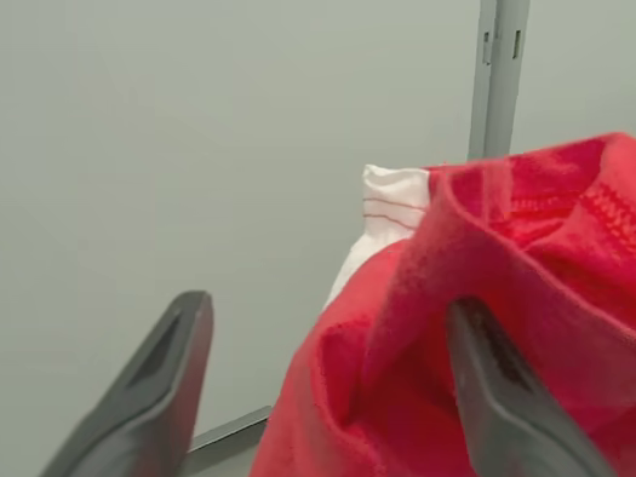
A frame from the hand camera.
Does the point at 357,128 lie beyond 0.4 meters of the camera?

yes

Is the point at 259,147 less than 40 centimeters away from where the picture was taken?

no

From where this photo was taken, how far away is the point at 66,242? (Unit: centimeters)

~53.9 centimeters

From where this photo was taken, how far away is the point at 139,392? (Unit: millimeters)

~80 millimeters

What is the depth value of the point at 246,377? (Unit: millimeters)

~716 millimeters

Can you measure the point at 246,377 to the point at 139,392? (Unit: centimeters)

~65.5 centimeters

